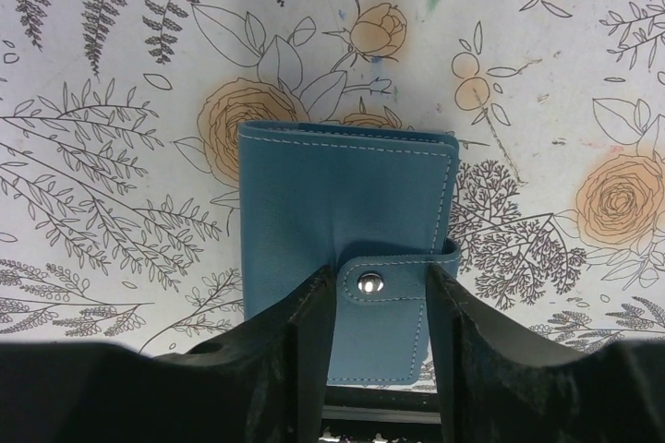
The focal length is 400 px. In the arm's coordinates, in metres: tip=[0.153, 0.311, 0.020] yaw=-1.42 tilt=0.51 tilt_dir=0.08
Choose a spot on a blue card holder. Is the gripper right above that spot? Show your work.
Blue card holder: at (345, 186)
Spot straight below the gripper: (381, 275)
Gap right in the image ~ -0.011 m
Gap up in the image ~ 0.034 m
Image right, in the arm's axes = (cos(yaw), sin(yaw)) = (cos(-1.42), sin(-1.42)) = (0.150, -0.989)
Image up, in the arm's axes = (-sin(yaw), cos(yaw)) = (0.989, 0.150)
Move = gap right * image right + gap up * image up = -0.011 * (0.150, -0.989) + 0.034 * (0.989, 0.150) = (0.032, 0.016) m
Target = tip + move = (0.153, 0.311) + (0.032, 0.016) = (0.185, 0.327) m
Distance to move = sqrt(0.032**2 + 0.016**2) = 0.036 m
Lined up (within 0.02 m)? 0.036 >= 0.02, so no
